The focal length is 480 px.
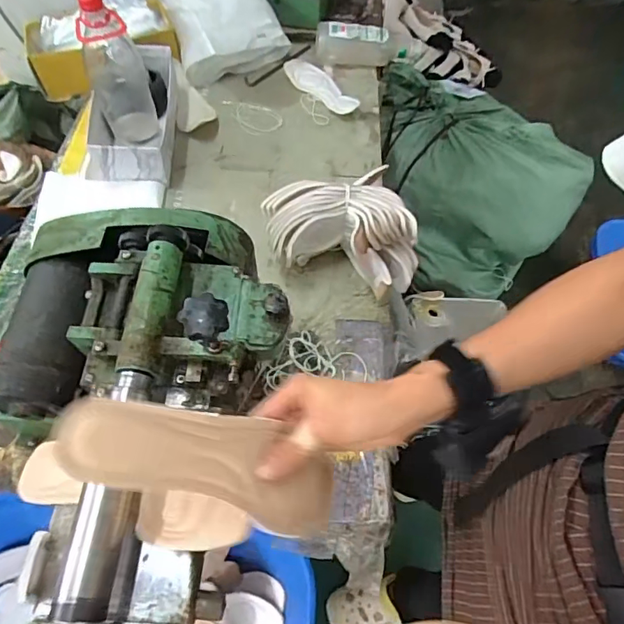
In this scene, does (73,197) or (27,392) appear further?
(73,197)

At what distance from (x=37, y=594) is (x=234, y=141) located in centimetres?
78.4

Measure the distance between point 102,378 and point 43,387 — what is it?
8.4 centimetres

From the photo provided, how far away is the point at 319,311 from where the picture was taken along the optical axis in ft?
2.448

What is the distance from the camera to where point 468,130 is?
3.975 feet

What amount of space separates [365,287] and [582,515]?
0.469 m

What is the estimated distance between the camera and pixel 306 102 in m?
1.019

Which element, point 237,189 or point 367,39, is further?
point 367,39

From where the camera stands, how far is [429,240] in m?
1.312

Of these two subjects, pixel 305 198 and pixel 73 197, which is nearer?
pixel 305 198

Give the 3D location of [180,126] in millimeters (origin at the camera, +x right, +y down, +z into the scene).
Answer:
(-256, -359, 937)

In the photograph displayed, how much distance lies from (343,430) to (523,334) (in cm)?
15.4

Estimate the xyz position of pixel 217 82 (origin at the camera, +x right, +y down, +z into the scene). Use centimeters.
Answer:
(-20.1, -48.6, 102.3)

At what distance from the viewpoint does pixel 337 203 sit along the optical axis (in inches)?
28.23

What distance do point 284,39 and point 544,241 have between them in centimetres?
76.6

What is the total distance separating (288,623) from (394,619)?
47.1 cm

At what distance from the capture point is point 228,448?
325 millimetres

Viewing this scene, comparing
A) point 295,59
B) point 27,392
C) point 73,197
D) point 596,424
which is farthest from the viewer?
point 295,59

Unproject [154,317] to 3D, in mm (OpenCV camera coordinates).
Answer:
(-141, 5, 432)

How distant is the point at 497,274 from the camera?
53.57 inches

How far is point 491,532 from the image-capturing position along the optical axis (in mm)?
468

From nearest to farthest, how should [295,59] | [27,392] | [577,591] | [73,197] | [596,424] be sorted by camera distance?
[577,591] → [596,424] → [27,392] → [73,197] → [295,59]

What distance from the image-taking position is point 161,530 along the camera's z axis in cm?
36.1
